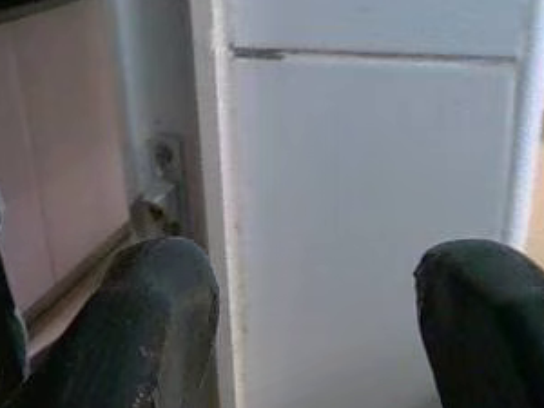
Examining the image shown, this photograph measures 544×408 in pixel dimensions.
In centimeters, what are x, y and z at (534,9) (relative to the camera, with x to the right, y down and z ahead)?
(9.9, -7.3, 27.8)

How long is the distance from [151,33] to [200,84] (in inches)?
1.17

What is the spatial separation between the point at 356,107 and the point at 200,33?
7.3 cm

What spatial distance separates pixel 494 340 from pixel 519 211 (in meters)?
0.26

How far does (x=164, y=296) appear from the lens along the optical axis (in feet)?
0.26

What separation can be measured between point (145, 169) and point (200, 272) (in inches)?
10.00

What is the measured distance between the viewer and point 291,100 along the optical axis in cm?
31.9

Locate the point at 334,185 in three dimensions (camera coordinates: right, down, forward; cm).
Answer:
(2.8, -0.8, 33.4)

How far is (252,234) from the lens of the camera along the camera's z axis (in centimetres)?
35.7

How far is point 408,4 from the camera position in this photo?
288mm

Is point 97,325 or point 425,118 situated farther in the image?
point 425,118

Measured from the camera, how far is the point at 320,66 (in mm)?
308

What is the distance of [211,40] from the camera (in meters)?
0.30

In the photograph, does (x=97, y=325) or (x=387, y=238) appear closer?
(x=97, y=325)

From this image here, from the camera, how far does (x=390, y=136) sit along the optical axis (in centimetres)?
31.6

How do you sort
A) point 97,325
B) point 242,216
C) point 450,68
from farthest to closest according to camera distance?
point 242,216
point 450,68
point 97,325

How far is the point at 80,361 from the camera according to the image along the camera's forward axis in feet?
0.22

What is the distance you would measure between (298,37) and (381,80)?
39 millimetres

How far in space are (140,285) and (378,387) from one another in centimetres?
32.2

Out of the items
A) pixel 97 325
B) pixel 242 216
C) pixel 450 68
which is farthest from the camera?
pixel 242 216

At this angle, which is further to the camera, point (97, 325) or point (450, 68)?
point (450, 68)

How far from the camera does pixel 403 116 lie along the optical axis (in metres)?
0.31

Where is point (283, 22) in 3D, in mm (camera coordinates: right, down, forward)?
(5, -75, 303)
